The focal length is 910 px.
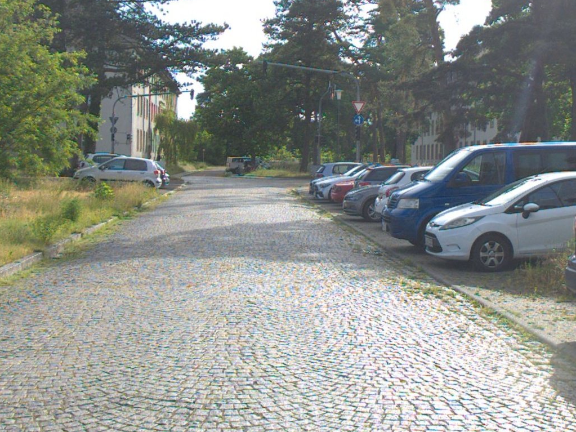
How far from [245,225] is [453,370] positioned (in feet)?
49.4

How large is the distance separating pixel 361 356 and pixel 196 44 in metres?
53.1

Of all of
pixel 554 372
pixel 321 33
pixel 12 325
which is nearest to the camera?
pixel 554 372

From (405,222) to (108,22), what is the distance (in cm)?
4229

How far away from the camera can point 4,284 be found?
11884mm

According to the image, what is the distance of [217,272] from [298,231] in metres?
7.45

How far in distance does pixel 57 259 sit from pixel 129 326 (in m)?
6.96

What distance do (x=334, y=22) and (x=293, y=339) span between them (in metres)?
72.6

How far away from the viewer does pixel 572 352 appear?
26.6 feet

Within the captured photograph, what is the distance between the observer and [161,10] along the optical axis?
61.1m

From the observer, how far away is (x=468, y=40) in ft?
138

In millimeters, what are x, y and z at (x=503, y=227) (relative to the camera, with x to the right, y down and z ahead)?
(3336, 164, 14089)

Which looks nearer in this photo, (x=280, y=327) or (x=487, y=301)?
(x=280, y=327)

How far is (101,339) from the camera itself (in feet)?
25.9

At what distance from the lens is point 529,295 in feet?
38.1

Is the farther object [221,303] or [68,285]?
[68,285]

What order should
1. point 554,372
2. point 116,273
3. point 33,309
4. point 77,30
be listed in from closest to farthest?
1. point 554,372
2. point 33,309
3. point 116,273
4. point 77,30

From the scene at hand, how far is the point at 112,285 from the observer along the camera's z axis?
37.2 ft

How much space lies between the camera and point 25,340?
792 cm

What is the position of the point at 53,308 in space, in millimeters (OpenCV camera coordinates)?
(-2454, 922, 9615)

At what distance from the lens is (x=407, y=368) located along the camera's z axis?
22.8ft

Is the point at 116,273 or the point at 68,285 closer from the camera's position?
the point at 68,285

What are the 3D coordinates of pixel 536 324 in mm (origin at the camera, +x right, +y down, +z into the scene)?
(2541, 1058, 9336)
